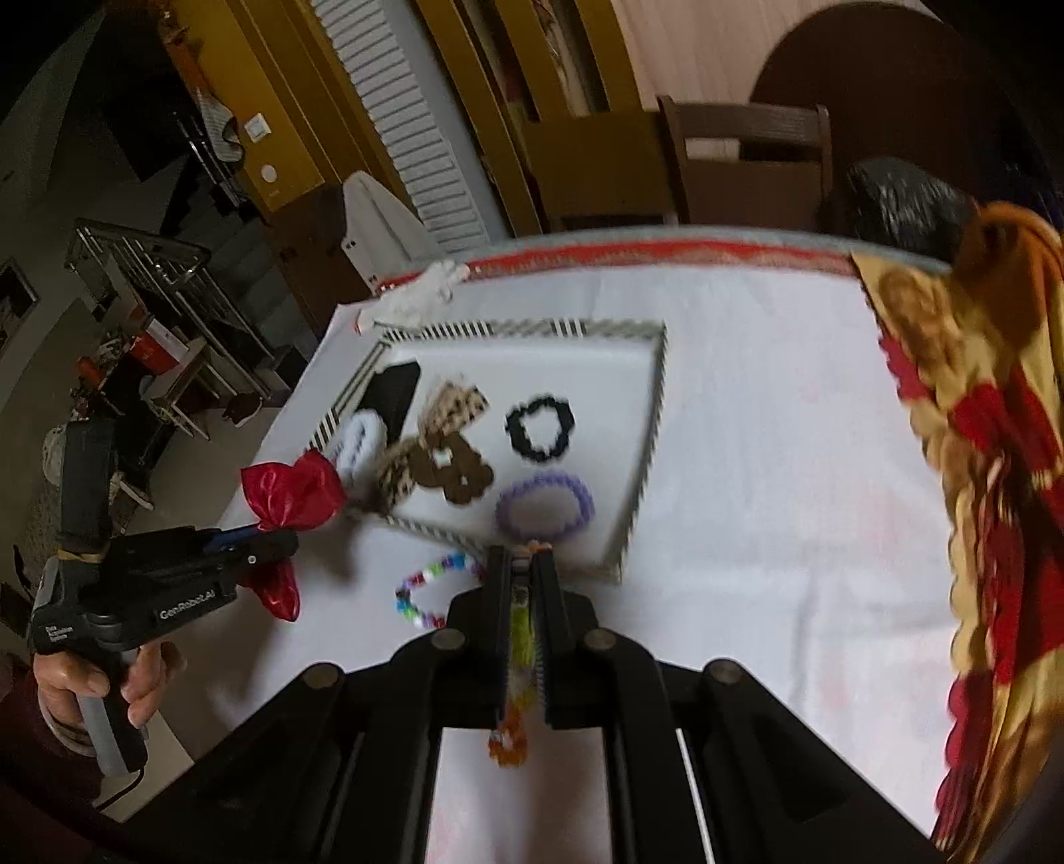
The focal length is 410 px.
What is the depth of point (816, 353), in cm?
30.6
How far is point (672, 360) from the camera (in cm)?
35.4
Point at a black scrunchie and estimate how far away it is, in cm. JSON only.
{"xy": [515, 421], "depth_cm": 35.3}
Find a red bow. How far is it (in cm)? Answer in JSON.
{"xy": [300, 496], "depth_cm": 22.7}
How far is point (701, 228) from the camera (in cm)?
48.0
